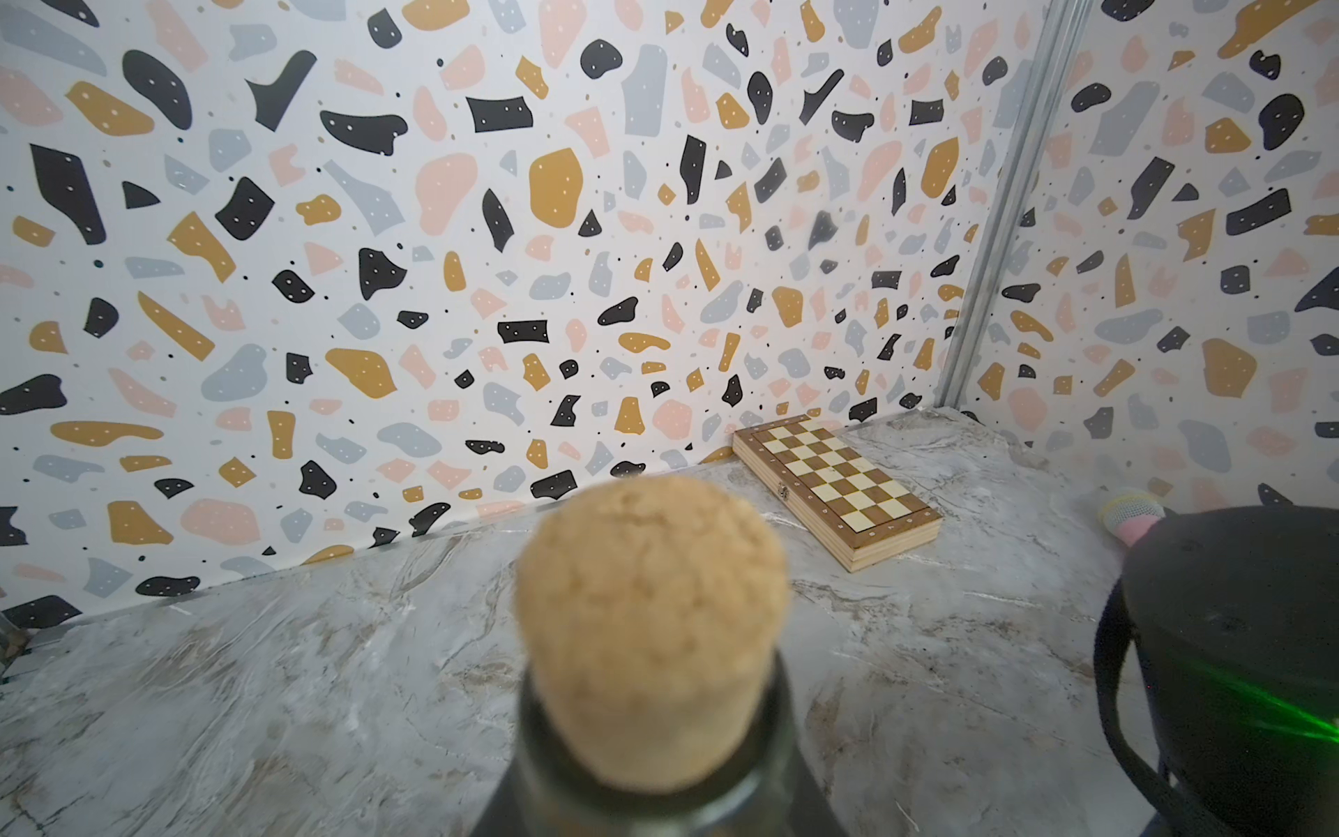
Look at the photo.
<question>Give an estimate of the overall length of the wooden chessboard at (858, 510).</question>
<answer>24.1 centimeters</answer>
